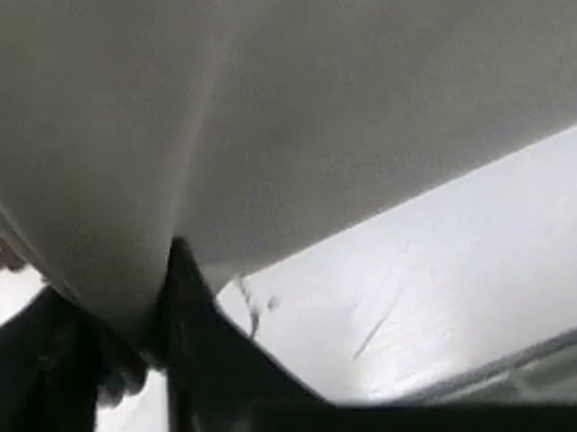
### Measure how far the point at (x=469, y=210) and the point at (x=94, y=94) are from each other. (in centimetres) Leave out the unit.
10.8

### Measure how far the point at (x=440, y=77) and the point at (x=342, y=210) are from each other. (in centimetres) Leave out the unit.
3.9

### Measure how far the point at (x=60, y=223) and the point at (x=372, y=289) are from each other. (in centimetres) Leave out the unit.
11.1

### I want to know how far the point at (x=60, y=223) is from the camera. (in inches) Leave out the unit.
5.4

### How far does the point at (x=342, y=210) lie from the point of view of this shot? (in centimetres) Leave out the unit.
19.4

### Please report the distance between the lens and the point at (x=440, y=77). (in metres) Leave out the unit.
0.172

